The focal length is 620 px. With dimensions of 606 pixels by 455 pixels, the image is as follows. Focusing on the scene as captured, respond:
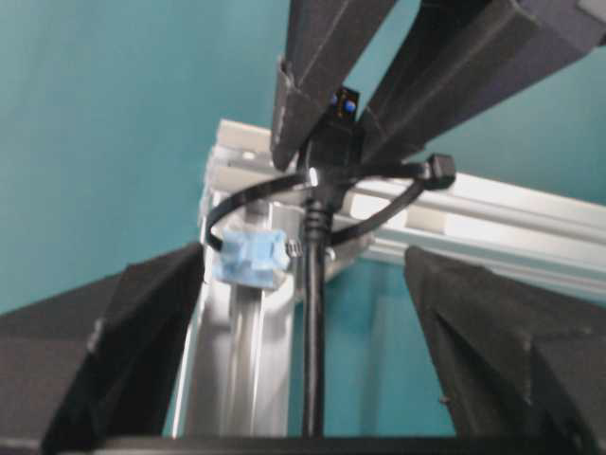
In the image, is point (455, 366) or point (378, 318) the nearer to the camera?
point (455, 366)

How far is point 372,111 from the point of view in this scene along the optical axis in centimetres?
15.9

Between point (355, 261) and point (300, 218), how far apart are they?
0.144 ft

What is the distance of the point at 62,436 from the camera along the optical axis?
0.065 m

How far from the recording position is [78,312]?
85mm

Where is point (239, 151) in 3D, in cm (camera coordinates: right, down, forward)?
(-2.0, -2.8, 20.6)

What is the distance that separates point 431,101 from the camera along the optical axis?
131mm

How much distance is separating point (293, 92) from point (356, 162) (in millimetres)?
30

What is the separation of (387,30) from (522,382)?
23.9 centimetres

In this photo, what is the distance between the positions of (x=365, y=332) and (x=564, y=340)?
0.485 feet

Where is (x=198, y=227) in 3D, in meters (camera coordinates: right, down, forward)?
(-0.036, -0.003, 0.218)

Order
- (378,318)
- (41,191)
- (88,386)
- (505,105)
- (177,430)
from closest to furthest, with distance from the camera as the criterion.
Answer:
(88,386)
(177,430)
(41,191)
(378,318)
(505,105)

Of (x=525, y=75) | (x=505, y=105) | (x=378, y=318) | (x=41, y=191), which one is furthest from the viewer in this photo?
(x=505, y=105)

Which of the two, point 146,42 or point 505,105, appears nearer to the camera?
point 146,42

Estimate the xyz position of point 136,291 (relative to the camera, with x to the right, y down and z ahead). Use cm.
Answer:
(-2.6, 0.9, 9.8)

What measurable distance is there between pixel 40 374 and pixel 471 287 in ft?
0.227

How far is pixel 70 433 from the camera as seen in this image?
6.7 cm

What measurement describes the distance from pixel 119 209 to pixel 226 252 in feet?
0.178

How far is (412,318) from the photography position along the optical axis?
0.759 feet

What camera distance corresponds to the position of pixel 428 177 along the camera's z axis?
0.153 meters

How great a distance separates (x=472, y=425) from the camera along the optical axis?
112mm

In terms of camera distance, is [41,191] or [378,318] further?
[378,318]

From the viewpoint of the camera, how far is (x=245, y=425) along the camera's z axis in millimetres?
171
